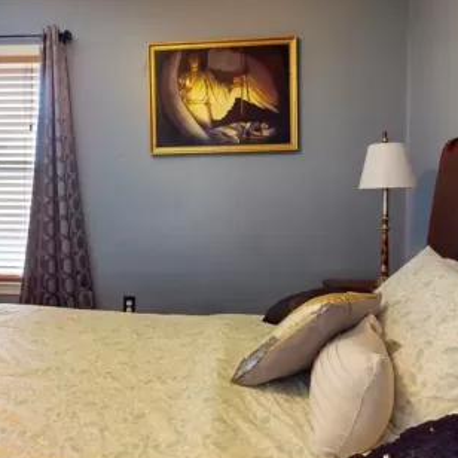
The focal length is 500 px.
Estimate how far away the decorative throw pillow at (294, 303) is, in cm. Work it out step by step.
Opposite edges: (263, 322), (325, 287)
Real span: about 28.1 cm
Span in pixels = sqrt((325 - 263)^2 + (322 - 287)^2) = 71 px
Depth = focal length * real span / span in pixels = 500 * 28.1 / 71 = 197.9 cm
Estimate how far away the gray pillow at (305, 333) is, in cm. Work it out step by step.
Opposite edges: (244, 386), (360, 292)
Real span: about 39.5 cm
Span in pixels = sqrt((360 - 244)^2 + (386 - 292)^2) = 149 px
Depth = focal length * real span / span in pixels = 500 * 39.5 / 149 = 132.6 cm
